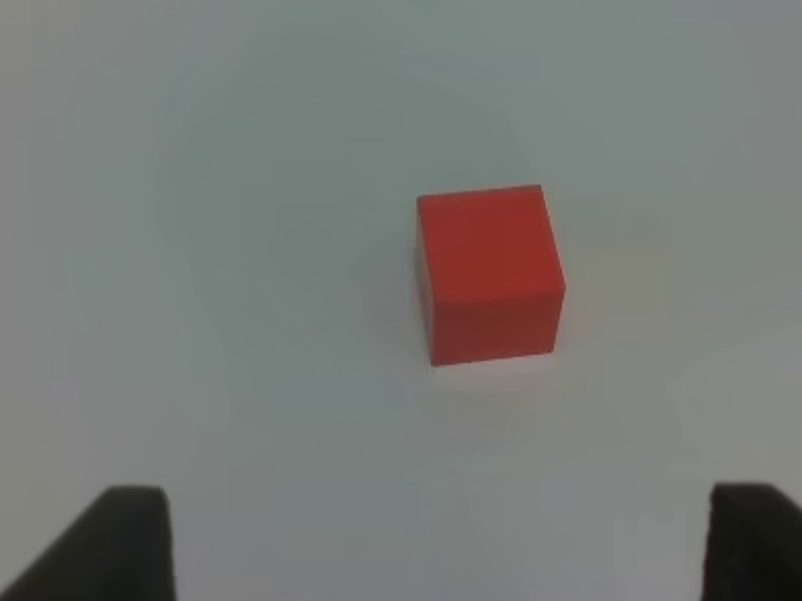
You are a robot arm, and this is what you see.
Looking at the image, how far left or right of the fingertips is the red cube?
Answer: right: 0.018 m
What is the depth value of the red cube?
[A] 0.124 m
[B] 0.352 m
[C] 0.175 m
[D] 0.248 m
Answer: B
